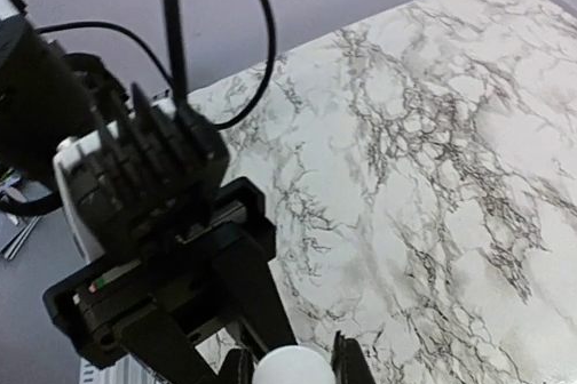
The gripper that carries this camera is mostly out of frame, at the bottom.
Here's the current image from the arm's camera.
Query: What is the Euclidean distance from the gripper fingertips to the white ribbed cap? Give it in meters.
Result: 0.014
